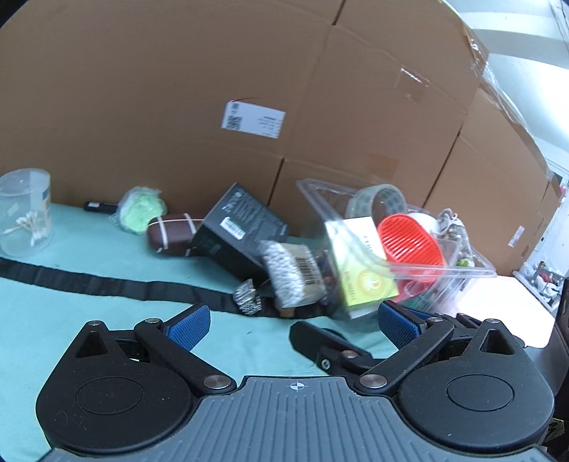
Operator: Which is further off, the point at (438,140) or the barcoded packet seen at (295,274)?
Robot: The point at (438,140)
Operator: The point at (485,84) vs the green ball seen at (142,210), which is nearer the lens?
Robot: The green ball seen at (142,210)
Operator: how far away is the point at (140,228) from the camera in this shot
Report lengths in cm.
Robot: 33.3 cm
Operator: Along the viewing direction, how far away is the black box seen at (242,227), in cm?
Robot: 31.5 cm
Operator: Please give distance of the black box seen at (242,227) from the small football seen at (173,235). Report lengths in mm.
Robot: 90 mm
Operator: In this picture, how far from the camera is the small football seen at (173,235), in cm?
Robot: 30.8 cm
